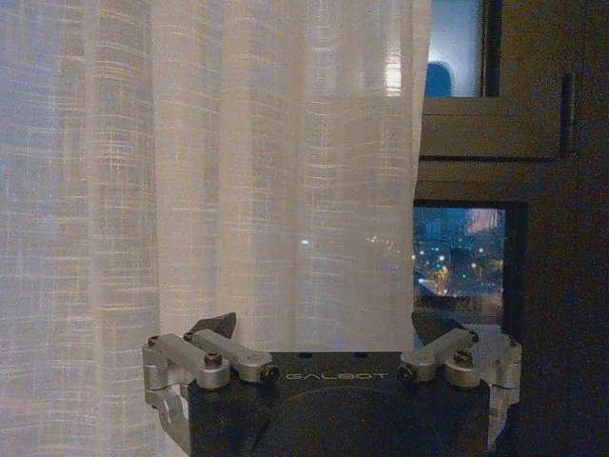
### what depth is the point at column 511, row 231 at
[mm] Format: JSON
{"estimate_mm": 388}

